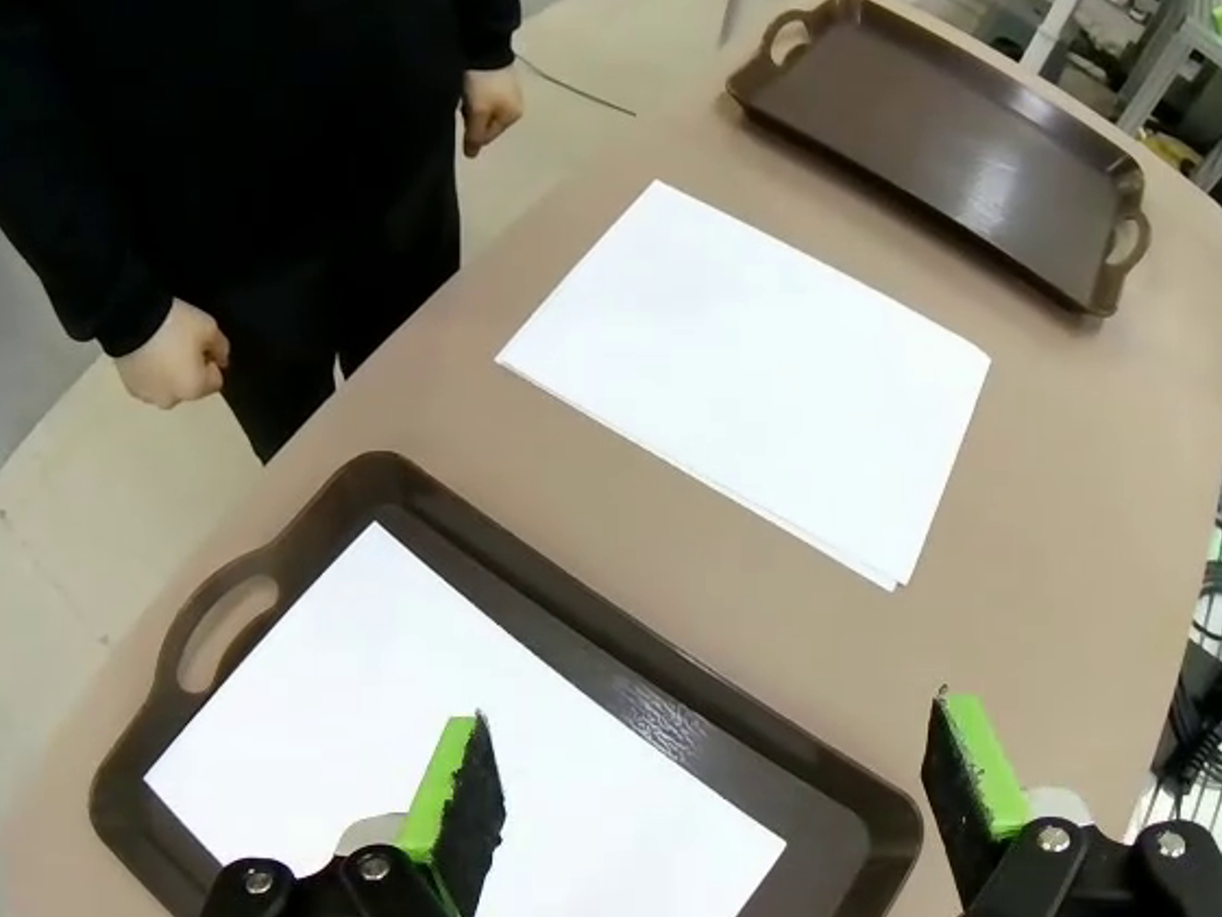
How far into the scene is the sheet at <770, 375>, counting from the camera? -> It's about 0.530 meters away.
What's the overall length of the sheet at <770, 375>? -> 0.298 meters end to end.
